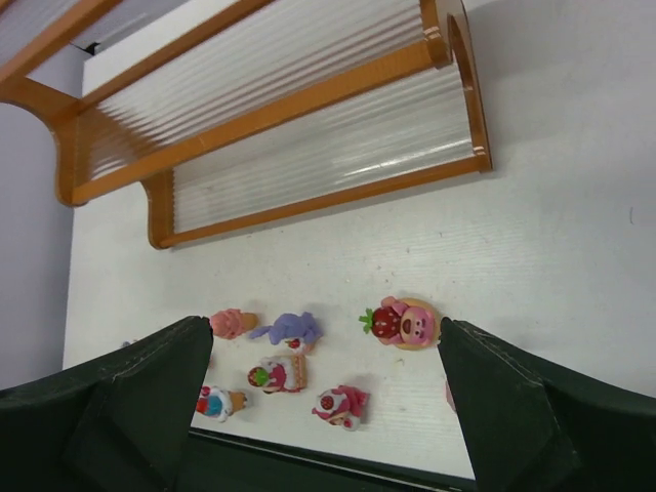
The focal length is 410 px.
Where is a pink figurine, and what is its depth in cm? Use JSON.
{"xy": [340, 405], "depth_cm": 40.6}
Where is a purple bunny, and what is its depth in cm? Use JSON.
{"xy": [299, 332], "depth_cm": 44.9}
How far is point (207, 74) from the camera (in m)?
0.483
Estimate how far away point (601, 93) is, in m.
0.351
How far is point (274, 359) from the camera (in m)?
0.481
